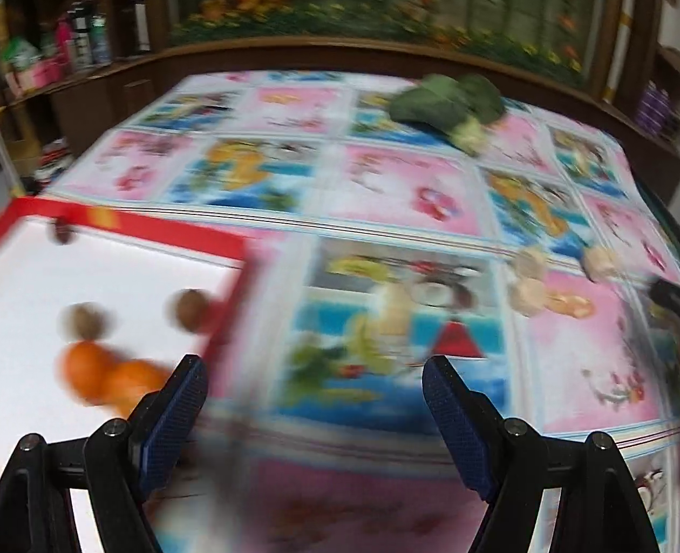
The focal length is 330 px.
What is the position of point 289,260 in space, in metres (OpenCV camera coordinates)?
(-0.033, -0.010, 0.214)

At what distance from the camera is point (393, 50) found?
0.932 meters

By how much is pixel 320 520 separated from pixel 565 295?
0.712ft

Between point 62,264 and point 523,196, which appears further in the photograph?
point 523,196

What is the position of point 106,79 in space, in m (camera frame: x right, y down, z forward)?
(-0.913, -0.789, 0.905)

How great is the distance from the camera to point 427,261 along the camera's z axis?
221 mm

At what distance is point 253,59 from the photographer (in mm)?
993

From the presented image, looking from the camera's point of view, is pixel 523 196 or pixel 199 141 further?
pixel 199 141

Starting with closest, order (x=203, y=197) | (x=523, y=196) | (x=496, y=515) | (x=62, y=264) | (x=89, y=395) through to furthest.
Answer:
1. (x=496, y=515)
2. (x=89, y=395)
3. (x=62, y=264)
4. (x=203, y=197)
5. (x=523, y=196)

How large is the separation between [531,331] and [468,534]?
128mm

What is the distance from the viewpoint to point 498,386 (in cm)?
16.1

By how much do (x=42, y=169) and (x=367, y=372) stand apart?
6.383ft

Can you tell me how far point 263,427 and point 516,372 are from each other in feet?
0.462

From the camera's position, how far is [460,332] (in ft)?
0.603

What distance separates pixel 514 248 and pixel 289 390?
196 mm

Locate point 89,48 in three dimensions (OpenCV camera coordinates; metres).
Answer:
(-1.167, -1.093, 0.956)

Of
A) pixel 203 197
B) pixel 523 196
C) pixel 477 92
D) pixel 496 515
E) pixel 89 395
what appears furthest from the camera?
pixel 477 92

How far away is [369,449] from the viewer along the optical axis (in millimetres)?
139

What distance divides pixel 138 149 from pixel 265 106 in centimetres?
17.5

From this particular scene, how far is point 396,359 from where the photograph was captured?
0.171 metres

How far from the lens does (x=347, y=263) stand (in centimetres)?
21.5

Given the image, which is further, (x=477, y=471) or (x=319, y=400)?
(x=319, y=400)

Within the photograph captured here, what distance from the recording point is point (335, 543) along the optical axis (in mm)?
108
